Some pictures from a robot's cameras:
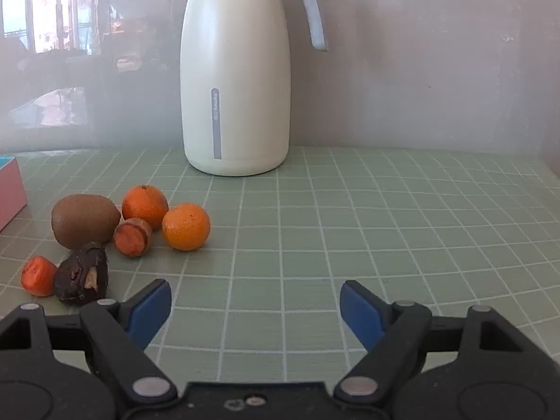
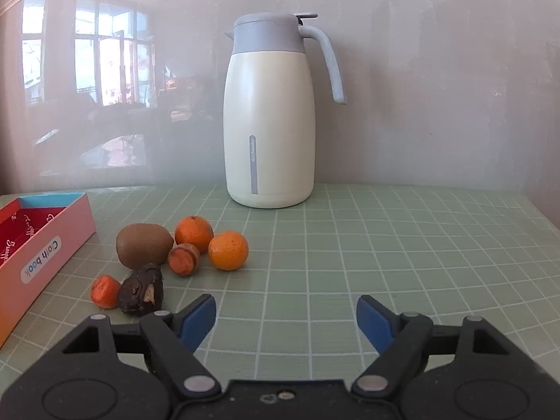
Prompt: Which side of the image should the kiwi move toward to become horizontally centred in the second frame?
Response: right

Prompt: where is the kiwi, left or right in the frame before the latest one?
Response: left

